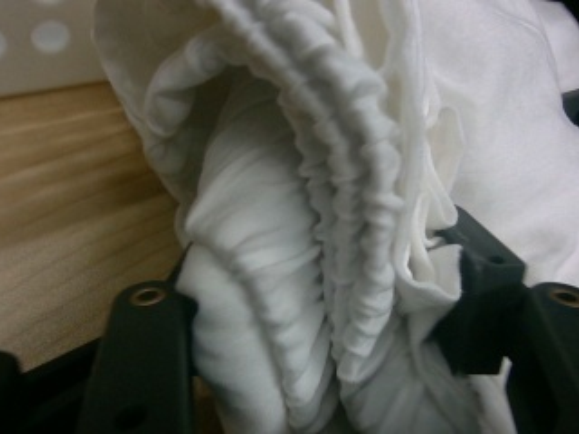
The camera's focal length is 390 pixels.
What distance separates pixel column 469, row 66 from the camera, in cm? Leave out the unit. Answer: 11.3
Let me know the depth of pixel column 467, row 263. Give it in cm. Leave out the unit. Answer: 7.4
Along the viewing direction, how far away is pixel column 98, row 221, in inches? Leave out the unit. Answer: 4.3
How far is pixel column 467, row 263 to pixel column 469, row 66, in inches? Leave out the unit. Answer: 2.7
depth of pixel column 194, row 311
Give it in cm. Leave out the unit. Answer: 7.5
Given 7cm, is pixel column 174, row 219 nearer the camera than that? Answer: nope
